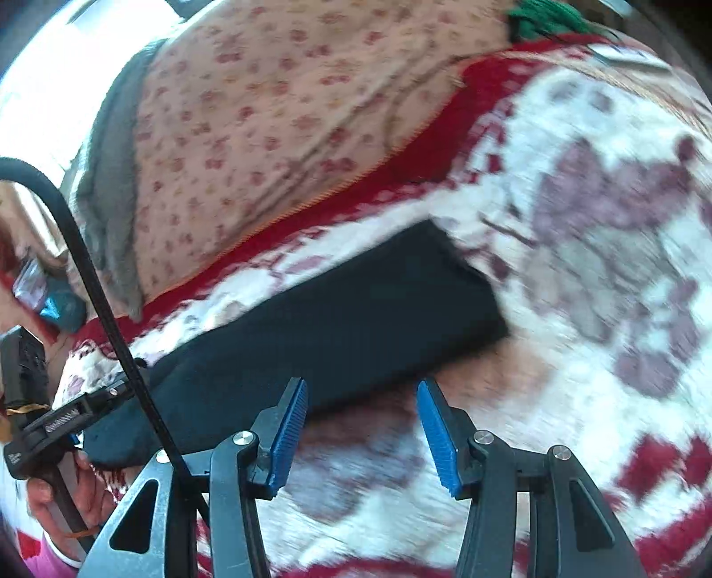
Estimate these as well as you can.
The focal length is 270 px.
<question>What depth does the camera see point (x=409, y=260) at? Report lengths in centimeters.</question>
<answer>16</answer>
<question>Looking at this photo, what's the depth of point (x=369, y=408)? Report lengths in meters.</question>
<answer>0.15</answer>
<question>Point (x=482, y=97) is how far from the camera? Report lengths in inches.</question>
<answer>8</answer>
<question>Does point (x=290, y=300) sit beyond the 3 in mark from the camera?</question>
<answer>yes</answer>
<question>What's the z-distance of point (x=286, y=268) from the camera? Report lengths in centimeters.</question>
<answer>29</answer>
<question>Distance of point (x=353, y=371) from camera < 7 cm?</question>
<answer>no</answer>
